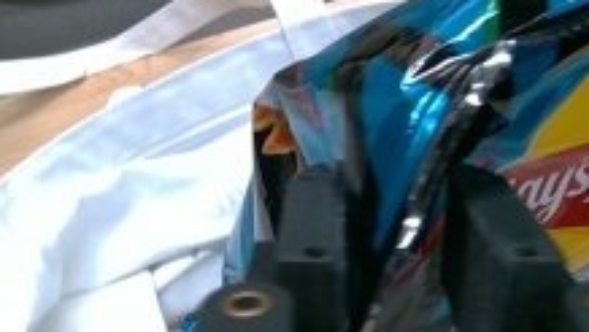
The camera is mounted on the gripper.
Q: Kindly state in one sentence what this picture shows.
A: The picture shows a robotic gripper's black fingers at glossy snack packaging next to a white cloth bag.
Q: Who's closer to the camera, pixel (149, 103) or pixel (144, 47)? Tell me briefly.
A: Pixel (149, 103) sits closer.
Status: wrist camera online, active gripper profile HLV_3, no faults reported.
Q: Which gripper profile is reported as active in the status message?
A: HLV_3
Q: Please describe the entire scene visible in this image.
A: A white fabric bag with straps lies on a light wooden surface. Beside it are shiny, colourful snack packets, one in blue and black and another in yellow with a red label. The black fingers of a gripper extend into view from the lower edge, positioned around part of the packaging.
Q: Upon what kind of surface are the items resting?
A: The items are resting on a light brown wooden surface.
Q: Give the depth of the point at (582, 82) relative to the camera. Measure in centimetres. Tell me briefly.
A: 9.8 cm or so.
